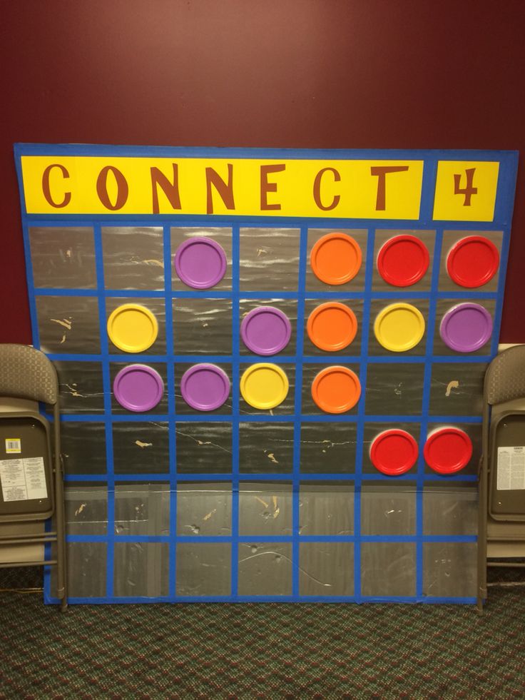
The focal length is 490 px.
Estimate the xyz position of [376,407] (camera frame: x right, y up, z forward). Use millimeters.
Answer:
(461, -234, 1987)

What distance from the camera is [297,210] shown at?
1.82 metres

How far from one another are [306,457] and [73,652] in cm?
111

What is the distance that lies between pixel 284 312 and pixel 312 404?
0.39 meters

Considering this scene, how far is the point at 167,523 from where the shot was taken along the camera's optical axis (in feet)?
6.63

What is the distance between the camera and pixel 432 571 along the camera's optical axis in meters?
2.04

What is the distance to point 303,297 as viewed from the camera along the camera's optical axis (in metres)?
1.90

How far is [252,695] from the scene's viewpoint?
1611 mm

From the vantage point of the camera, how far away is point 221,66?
175cm

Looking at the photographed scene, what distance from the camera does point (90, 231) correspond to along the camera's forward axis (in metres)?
1.82

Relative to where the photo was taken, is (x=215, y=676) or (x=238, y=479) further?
(x=238, y=479)

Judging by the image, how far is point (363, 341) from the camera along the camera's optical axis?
194 centimetres

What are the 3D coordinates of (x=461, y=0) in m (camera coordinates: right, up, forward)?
(0.70, 1.23, 1.73)

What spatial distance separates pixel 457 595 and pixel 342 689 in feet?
2.24

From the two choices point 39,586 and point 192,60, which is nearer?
point 192,60

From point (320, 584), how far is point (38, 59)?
2264 millimetres

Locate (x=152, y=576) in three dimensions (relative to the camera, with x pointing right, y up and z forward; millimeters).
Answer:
(-451, -926, 2008)

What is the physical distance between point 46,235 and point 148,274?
1.29ft

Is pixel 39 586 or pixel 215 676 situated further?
pixel 39 586

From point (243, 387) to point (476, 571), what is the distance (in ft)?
4.05

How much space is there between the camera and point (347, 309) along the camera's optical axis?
6.24 ft
